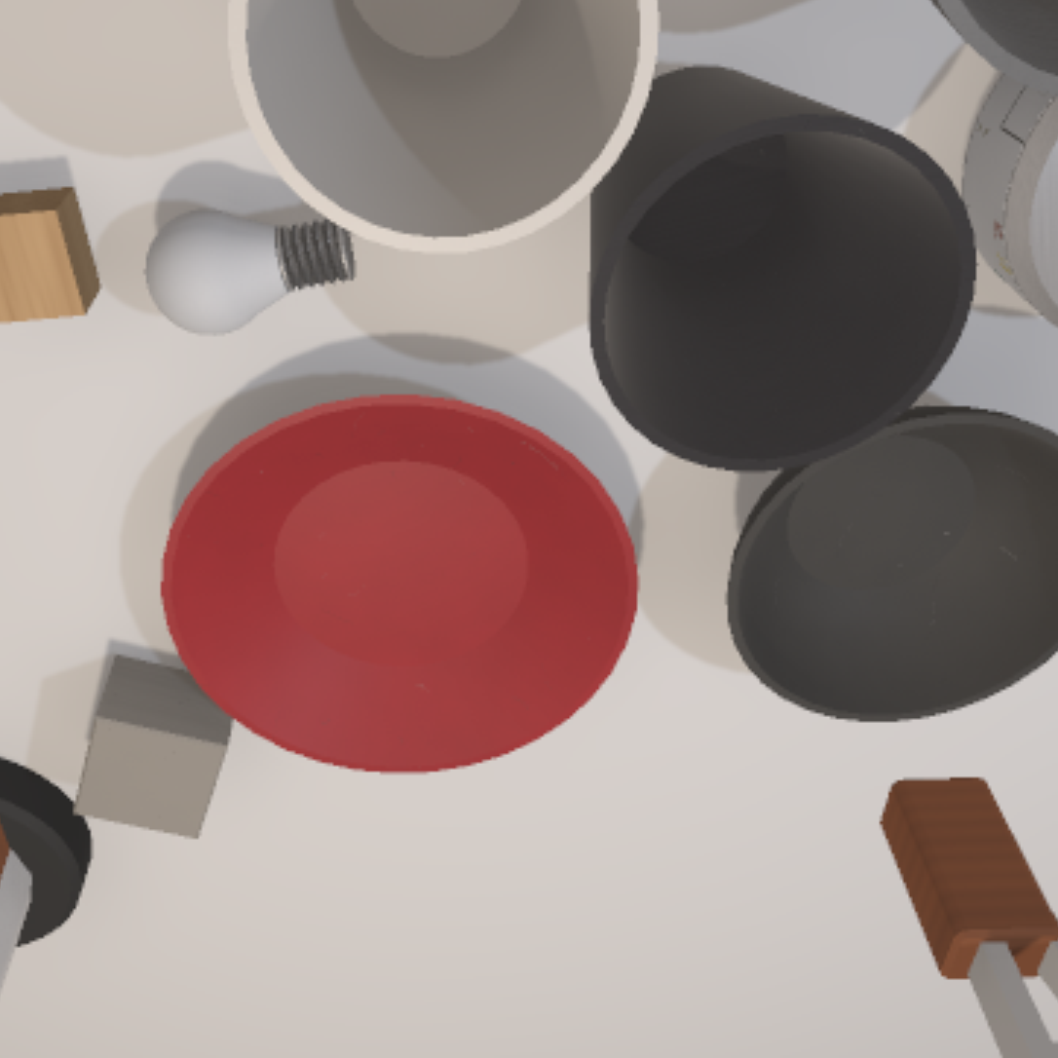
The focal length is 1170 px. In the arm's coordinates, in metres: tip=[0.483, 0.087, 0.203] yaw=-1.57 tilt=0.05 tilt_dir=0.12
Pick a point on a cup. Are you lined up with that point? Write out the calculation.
Cup: pixel (442, 24)
Where the gripper would land: (430, 176)
Gap right in the picture ≈ 0.003 m
Gap up in the picture ≈ 0.037 m
Picture right, in the arm's axes = (cos(yaw), sin(yaw)) = (cos(-1.57), sin(-1.57)) = (0.001, -1.000)
Picture up, in the arm's axes = (-sin(yaw), cos(yaw)) = (1.000, 0.001)
Move = gap right × picture right + gap up × picture up = 0.003 × (0.001, -1.000) + 0.037 × (1.000, 0.001) = (0.037, -0.003) m
New position = tip + move = (0.483, 0.087) + (0.037, -0.003) = (0.520, 0.084) m
Distance to move = √(0.037² + (-0.003)²) = 0.037 m
Lined up (within 0.02 m)? 0.037 ≥ 0.02, so no
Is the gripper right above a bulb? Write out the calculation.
Bulb: pixel (238, 267)
Where the gripper would land: (430, 176)
Gap right in the picture ≈ -0.048 m
Gap up in the picture ≈ -0.013 m
Picture right, in the arm's axes = (cos(yaw), sin(yaw)) = (cos(-1.57), sin(-1.57)) = (0.001, -1.000)
Picture up, in the arm's axes = (-sin(yaw), cos(yaw)) = (1.000, 0.001)
Move = gap right × picture right + gap up × picture up = -0.048 × (0.001, -1.000) + (-0.013) × (1.000, 0.001) = (-0.013, 0.048) m
New position = tip + move = (0.483, 0.087) + (-0.013, 0.048) = (0.470, 0.135) m
Distance to move = √((-0.013)² + 0.048²) = 0.050 m
Lined up (within 0.02 m)? 0.050 ≥ 0.02, so no
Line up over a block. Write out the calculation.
Block: pixel (27, 255)
Where the gripper would land: (430, 176)
Gap right in the picture ≈ -0.102 m
Gap up in the picture ≈ -0.012 m
Picture right, in the arm's axes = (cos(yaw), sin(yaw)) = (cos(-1.57), sin(-1.57)) = (0.001, -1.000)
Picture up, in the arm's axes = (-sin(yaw), cos(yaw)) = (1.000, 0.001)
Move = gap right × picture right + gap up × picture up = -0.102 × (0.001, -1.000) + (-0.012) × (1.000, 0.001) = (-0.012, 0.102) m
New position = tip + move = (0.483, 0.087) + (-0.012, 0.102) = (0.471, 0.189) m
Distance to move = √((-0.012)² + 0.102²) = 0.103 m
Lined up before moving (within 0.02 m)? 0.103 ≥ 0.02, so no
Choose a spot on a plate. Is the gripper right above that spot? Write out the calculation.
Plate: pixel (398, 583)
Where the gripper would land: (430, 176)
Gap right in the picture ≈ -0.013 m
Gap up in the picture ≈ -0.129 m
Picture right, in the arm's axes = (cos(yaw), sin(yaw)) = (cos(-1.57), sin(-1.57)) = (0.001, -1.000)
Picture up, in the arm's axes = (-sin(yaw), cos(yaw)) = (1.000, 0.001)
Move = gap right × picture right + gap up × picture up = -0.013 × (0.001, -1.000) + (-0.129) × (1.000, 0.001) = (-0.129, 0.013) m
New position = tip + move = (0.483, 0.087) + (-0.129, 0.013) = (0.354, 0.100) m
Distance to move = √((-0.129)² + 0.013²) = 0.130 m
Lined up (within 0.02 m)? 0.130 ≥ 0.02, so no
